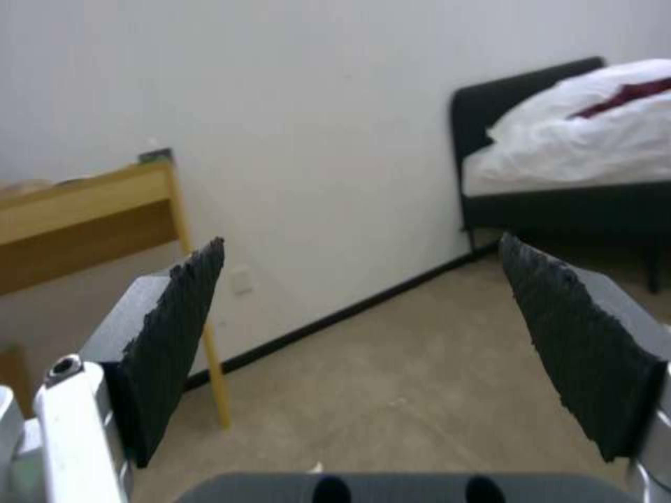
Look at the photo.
3D distance between the spot at <92, 70> and the spot at <227, 390>: 4.1 feet
the spot at <227, 390> camera distance: 5.3 feet
the spot at <92, 70> distance from viewpoint: 5.0 feet
camera range to the spot at <148, 98>: 5.3 feet
camera range to the spot at <464, 42>: 7.1 feet
the spot at <282, 429> distance to camera: 4.0 feet
the spot at <94, 103> distance to camera: 5.0 feet
distance from camera to the spot at <653, 234>: 4.3 feet
